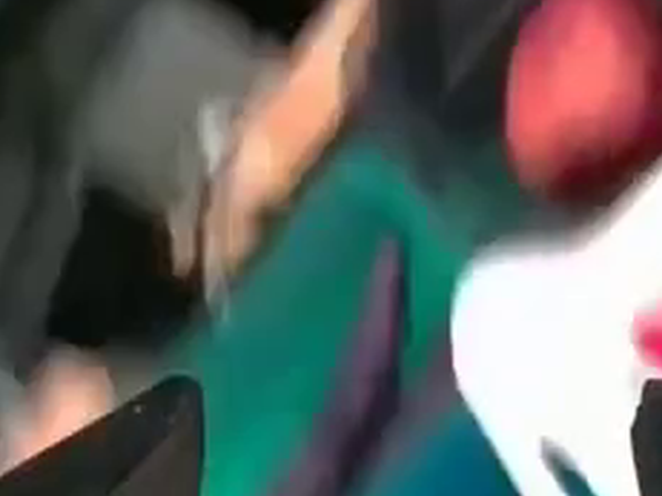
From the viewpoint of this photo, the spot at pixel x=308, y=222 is 0.359 metres away.
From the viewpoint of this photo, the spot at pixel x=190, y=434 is 0.093 metres away.
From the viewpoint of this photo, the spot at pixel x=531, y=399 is 0.230 metres away.
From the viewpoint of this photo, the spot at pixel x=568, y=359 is 0.230 metres away.
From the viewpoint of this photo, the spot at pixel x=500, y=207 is 0.288 metres away.
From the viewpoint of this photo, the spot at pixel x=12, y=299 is 0.351 metres away.
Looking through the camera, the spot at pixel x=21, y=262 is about 0.351 metres away.
